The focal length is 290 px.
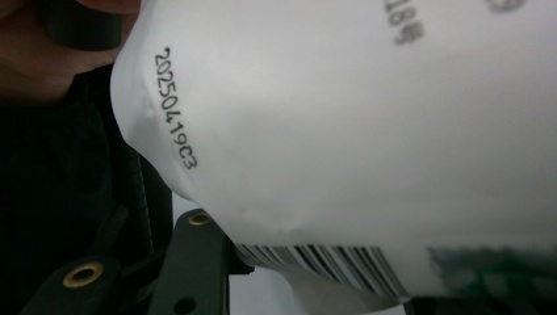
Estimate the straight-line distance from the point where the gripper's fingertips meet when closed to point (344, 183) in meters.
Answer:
0.059

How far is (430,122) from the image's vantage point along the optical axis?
1.82 inches

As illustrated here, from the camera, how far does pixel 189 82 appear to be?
6.5cm

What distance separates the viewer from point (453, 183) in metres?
0.047

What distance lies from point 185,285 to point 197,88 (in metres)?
0.044

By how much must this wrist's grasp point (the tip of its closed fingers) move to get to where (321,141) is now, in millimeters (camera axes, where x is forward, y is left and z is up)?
(-59, 1, 10)

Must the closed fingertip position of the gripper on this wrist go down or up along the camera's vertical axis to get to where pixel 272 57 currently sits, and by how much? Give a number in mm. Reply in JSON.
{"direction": "up", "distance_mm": 26}

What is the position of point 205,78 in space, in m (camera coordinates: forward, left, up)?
(0.063, 0.016, 0.017)

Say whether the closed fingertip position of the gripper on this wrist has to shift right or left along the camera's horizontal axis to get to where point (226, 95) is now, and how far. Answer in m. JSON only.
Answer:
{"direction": "left", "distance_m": 0.020}

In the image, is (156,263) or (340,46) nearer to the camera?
(340,46)

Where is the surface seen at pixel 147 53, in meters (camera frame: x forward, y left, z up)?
(0.069, 0.032, 0.025)

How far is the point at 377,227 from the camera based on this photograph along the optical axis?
5.5 centimetres

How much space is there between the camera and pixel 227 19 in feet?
0.197

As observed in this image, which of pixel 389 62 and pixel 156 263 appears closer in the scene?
pixel 389 62

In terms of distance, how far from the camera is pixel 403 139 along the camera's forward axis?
48 millimetres

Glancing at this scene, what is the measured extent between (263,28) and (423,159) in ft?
0.127

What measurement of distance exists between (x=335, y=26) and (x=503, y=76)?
0.089ft

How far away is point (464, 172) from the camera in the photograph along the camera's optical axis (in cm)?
4.7

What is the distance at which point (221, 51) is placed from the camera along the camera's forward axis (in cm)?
6.1

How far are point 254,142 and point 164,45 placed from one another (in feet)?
0.108

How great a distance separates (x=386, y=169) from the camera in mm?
50

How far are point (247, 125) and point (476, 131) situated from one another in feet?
0.132

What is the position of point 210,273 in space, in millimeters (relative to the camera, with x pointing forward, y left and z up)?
(67, 16, -28)

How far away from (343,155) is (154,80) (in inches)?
1.91
